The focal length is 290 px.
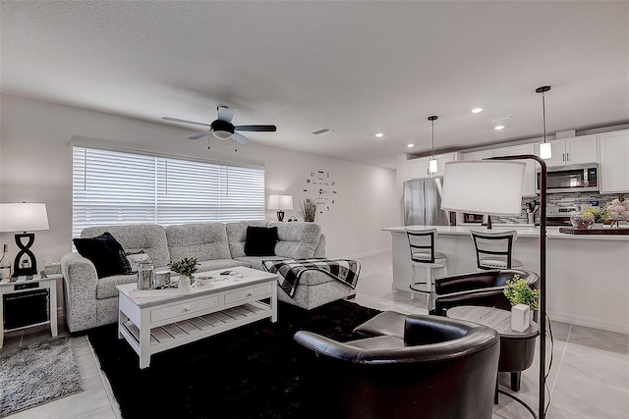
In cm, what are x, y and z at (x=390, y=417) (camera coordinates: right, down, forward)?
(25, 68, 95)

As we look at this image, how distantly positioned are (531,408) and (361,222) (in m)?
5.91

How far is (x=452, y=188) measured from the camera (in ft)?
5.06

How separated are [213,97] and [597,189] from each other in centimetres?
575

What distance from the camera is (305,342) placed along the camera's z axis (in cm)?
119

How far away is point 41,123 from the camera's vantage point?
3.35m

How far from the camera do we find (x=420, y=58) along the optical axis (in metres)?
2.46

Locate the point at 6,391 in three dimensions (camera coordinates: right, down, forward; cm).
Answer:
(-201, 119, 190)

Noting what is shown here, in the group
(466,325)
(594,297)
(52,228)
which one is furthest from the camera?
(52,228)

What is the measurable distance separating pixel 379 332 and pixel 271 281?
4.81ft

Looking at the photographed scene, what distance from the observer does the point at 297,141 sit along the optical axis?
5.30 m

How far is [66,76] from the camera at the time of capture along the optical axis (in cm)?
274

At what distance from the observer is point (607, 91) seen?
3.20 meters

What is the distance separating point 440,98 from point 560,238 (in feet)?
6.40

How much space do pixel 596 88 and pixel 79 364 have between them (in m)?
5.49

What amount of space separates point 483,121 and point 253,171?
381 cm

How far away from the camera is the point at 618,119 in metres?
4.16

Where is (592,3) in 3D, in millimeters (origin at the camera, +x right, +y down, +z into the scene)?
(1738, -1292, 1818)

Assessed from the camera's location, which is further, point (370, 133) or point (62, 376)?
point (370, 133)

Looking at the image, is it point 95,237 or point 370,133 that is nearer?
point 95,237

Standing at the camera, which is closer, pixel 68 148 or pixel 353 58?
pixel 353 58

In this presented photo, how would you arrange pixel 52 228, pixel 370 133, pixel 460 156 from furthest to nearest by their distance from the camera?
pixel 460 156 > pixel 370 133 > pixel 52 228

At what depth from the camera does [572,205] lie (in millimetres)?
4949
